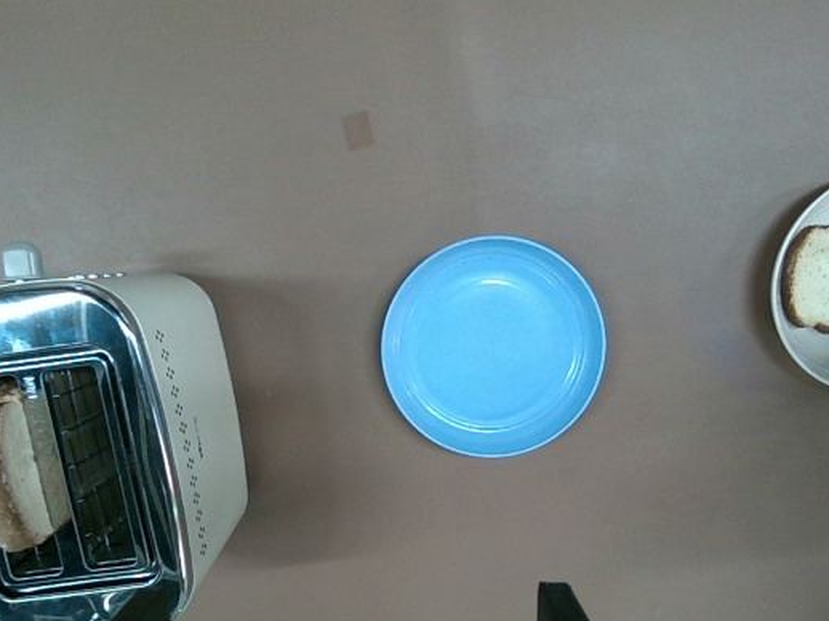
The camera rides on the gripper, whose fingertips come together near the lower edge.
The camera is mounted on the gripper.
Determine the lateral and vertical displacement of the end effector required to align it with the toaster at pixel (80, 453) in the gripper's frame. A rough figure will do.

left: 21 cm, down: 3 cm

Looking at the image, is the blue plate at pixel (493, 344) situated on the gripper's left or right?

right

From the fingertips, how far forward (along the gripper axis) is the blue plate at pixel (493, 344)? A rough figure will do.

roughly 41 cm

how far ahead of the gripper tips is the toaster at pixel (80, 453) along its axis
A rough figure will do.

roughly 27 cm

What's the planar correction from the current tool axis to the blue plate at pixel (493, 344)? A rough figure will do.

right: 10 cm, up: 4 cm

